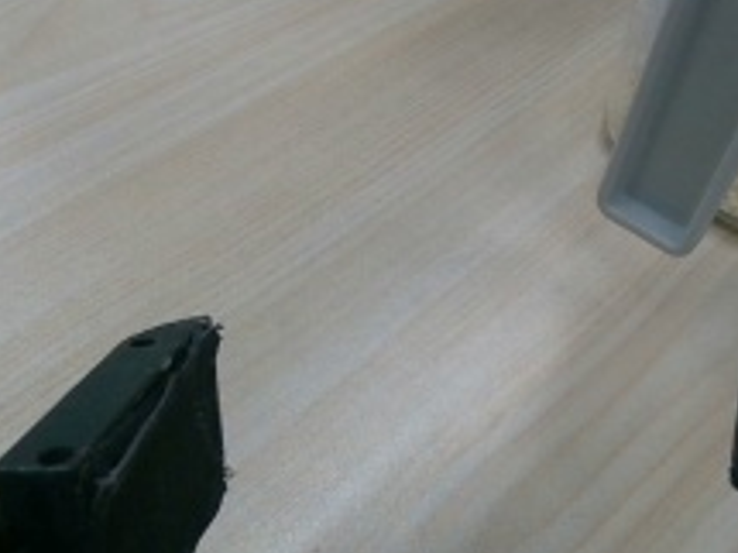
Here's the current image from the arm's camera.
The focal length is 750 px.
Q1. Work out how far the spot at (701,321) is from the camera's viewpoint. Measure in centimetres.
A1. 16.2 cm.

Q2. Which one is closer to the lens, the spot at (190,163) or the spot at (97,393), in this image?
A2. The spot at (97,393).

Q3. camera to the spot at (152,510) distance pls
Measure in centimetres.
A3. 7.5 cm.

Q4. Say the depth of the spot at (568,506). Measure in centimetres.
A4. 13.5 cm.

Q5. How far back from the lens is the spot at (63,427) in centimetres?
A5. 7.0 cm.

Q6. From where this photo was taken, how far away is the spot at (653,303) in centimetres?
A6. 16.4 cm.

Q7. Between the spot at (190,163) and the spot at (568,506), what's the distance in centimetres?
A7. 12.1 cm.

